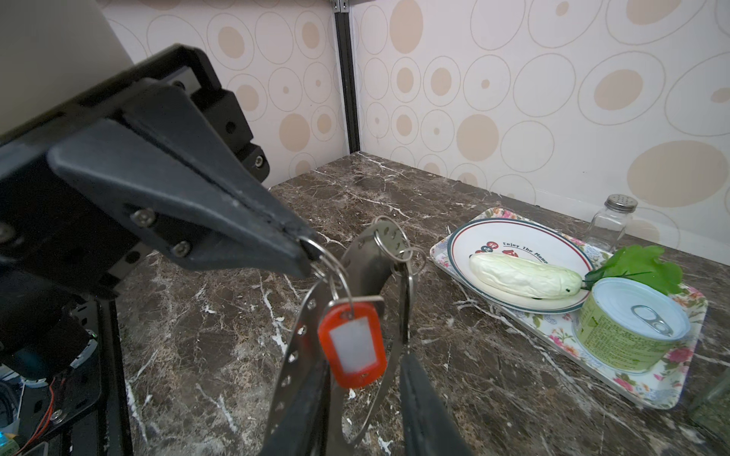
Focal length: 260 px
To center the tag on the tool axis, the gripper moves 5 millimetres left and 17 millimetres up.
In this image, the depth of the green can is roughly 254 millimetres.
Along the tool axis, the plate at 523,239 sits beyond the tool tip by 323 millimetres.
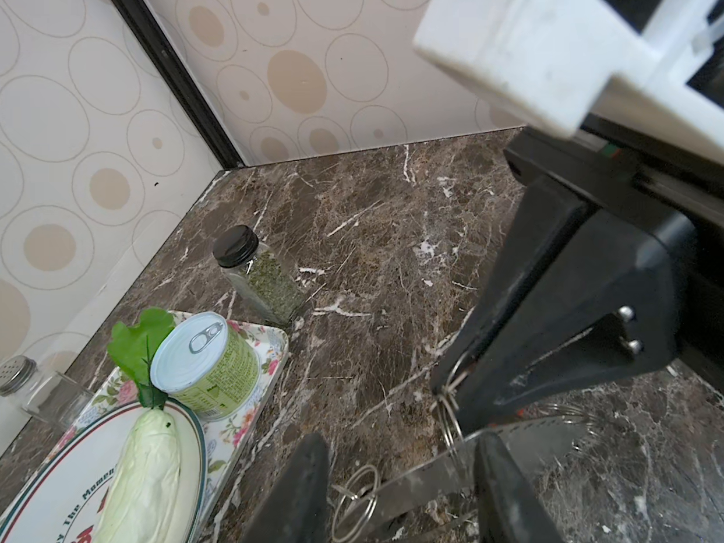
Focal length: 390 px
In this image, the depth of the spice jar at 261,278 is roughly 390 millimetres.
